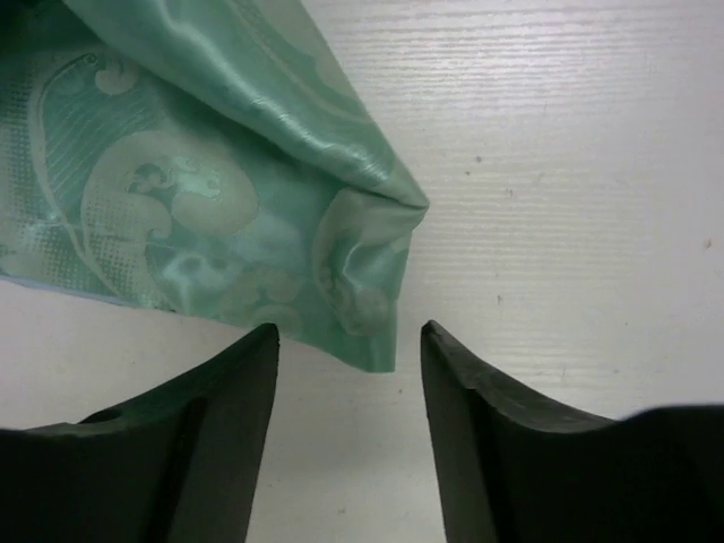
Give the depth of the surface at (687,36) relative to the camera. I need it in metres.
0.16 m
Is the surface at (143,346) nearer than 0.3 m to the camera or not?
Yes
Tell me the distance from the camera to the surface at (89,291). I need it in metres.
0.19 m
Say the depth of the surface at (589,390). I need it in metres.
0.19 m
Of the surface at (188,41) and the surface at (460,294), is the latter farther from the camera?
Yes
What's the depth to the surface at (398,439)? I need it in metres.
0.20 m
I'd like to know the distance between the surface at (188,41) and the surface at (589,390). I need it in metres.
0.20 m
